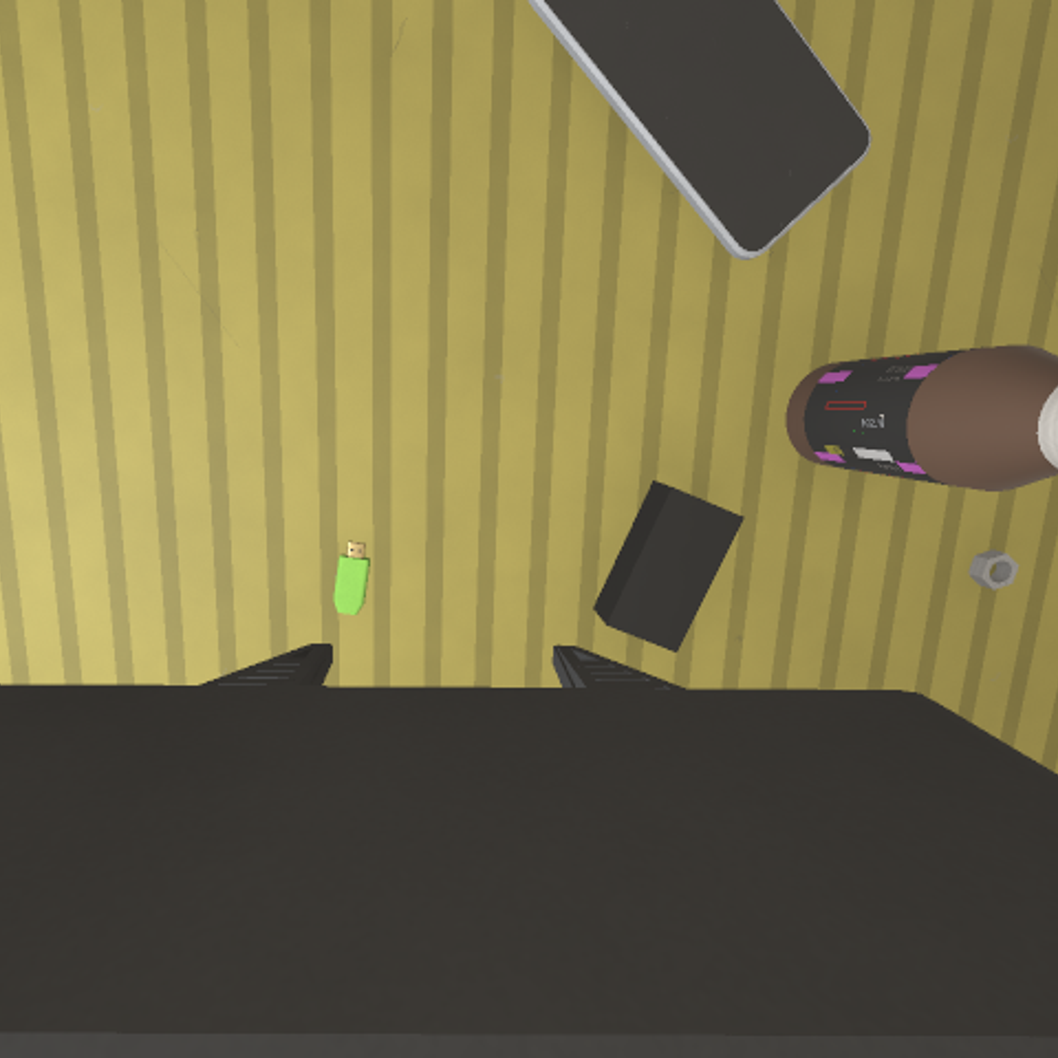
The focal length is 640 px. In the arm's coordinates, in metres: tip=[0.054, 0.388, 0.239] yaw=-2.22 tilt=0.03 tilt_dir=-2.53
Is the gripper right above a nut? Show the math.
Nut: pixel (1001, 571)
Going straight down, the gripper lands at: (435, 533)
Gap right in the picture ≈ 0.279 m
Gap up in the picture ≈ -0.018 m
Picture right, in the arm's axes = (cos(yaw), sin(yaw)) = (cos(-2.22), sin(-2.22)) = (-0.605, -0.797)
Picture up, in the arm's axes = (-sin(yaw), cos(yaw)) = (0.797, -0.605)
Move = gap right * picture right + gap up * picture up = 0.279 * (-0.605, -0.797) + (-0.018) * (0.797, -0.605) = (-0.183, -0.211) m
Target = tip + move = (0.054, 0.388) + (-0.183, -0.211) = (-0.129, 0.177) m
Length of the move = sqrt((-0.183)^2 + (-0.211)^2) = 0.279 m
Lined up (within 0.02 m)? 0.279 >= 0.02, so no
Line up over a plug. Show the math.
Plug: pixel (351, 580)
Going straight down, the gripper lands at: (435, 533)
Gap right in the picture ≈ -0.039 m
Gap up in the picture ≈ -0.021 m
Picture right, in the arm's axes = (cos(yaw), sin(yaw)) = (cos(-2.22), sin(-2.22)) = (-0.605, -0.797)
Picture up, in the arm's axes = (-sin(yaw), cos(yaw)) = (0.797, -0.605)
Move = gap right * picture right + gap up * picture up = -0.039 * (-0.605, -0.797) + (-0.021) * (0.797, -0.605) = (0.007, 0.044) m
Target = tip + move = (0.054, 0.388) + (0.007, 0.044) = (0.061, 0.432) m
Length of the move = sqrt(0.007^2 + 0.044^2) = 0.045 m
Lined up before the move (within 0.02 m)? 0.045 >= 0.02, so no
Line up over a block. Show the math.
Block: pixel (666, 565)
Going straight down, the gripper lands at: (435, 533)
Gap right in the picture ≈ 0.104 m
Gap up in the picture ≈ -0.009 m
Picture right, in the arm's axes = (cos(yaw), sin(yaw)) = (cos(-2.22), sin(-2.22)) = (-0.605, -0.797)
Picture up, in the arm's axes = (-sin(yaw), cos(yaw)) = (0.797, -0.605)
Move = gap right * picture right + gap up * picture up = 0.104 * (-0.605, -0.797) + (-0.009) * (0.797, -0.605) = (-0.070, -0.077) m
Target = tip + move = (0.054, 0.388) + (-0.070, -0.077) = (-0.016, 0.311) m
Length of the move = sqrt((-0.070)^2 + (-0.077)^2) = 0.104 m
Lined up before the move (within 0.02 m)? 0.104 >= 0.02, so no
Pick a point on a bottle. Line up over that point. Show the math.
Bottle: pixel (975, 417)
Going straight down, the gripper lands at: (435, 533)
Gap right in the picture ≈ 0.169 m
Gap up in the picture ≈ 0.058 m
Picture right, in the arm's axes = (cos(yaw), sin(yaw)) = (cos(-2.22), sin(-2.22)) = (-0.605, -0.797)
Picture up, in the arm's axes = (-sin(yaw), cos(yaw)) = (0.797, -0.605)
Move = gap right * picture right + gap up * picture up = 0.169 * (-0.605, -0.797) + 0.058 * (0.797, -0.605) = (-0.056, -0.170) m
Target = tip + move = (0.054, 0.388) + (-0.056, -0.170) = (-0.002, 0.218) m
Length of the move = sqrt((-0.056)^2 + (-0.170)^2) = 0.179 m
Lined up before the move (within 0.02 m)? 0.179 >= 0.02, so no
